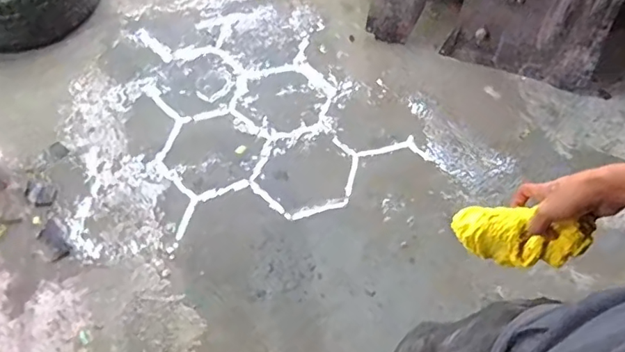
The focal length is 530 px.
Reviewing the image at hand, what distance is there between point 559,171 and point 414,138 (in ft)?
1.620

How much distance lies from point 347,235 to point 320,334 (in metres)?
0.307

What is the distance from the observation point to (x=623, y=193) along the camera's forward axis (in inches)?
21.11

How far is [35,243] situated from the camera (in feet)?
5.115

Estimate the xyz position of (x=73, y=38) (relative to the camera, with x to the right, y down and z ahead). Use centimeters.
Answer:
(-92.1, -52.9, 202.3)

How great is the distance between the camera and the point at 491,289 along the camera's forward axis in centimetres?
147.6

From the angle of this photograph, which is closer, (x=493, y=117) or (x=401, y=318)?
(x=401, y=318)

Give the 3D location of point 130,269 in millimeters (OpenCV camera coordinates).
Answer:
(-528, 272, 1524)

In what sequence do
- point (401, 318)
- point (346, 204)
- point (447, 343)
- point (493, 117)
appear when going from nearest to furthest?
point (447, 343) → point (401, 318) → point (346, 204) → point (493, 117)

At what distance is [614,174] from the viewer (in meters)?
0.535

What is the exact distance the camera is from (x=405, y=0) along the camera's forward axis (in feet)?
6.238

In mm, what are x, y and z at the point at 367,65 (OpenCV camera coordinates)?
(205, -408, 1943)

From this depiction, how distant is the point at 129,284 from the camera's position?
4.924 feet

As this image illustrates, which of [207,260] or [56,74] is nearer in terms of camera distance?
[207,260]

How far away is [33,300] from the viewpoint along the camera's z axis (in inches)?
58.15

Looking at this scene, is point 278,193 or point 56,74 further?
point 56,74

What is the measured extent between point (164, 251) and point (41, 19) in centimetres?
100.4

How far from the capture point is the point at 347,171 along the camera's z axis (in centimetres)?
169.4

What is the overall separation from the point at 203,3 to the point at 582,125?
1.490 m

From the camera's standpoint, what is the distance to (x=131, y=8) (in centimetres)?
210.0

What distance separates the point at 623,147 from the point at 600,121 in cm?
12.4

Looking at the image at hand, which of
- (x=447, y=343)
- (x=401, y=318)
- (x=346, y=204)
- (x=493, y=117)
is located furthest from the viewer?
(x=493, y=117)

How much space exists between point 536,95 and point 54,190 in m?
1.653
